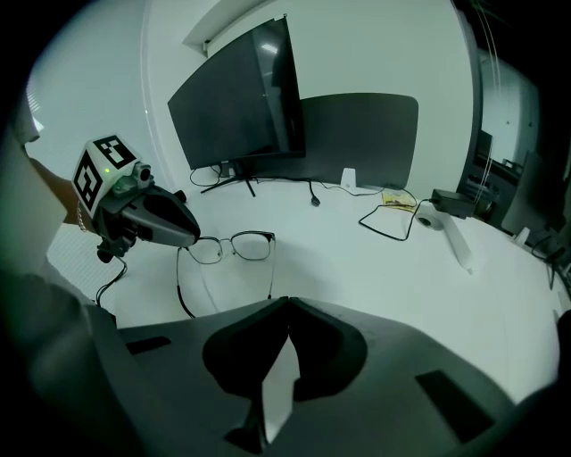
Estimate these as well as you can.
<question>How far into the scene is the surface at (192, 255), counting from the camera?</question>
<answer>220 millimetres</answer>
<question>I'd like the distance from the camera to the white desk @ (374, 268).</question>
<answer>158 millimetres</answer>
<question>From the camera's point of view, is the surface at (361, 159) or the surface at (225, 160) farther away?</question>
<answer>The surface at (225, 160)</answer>
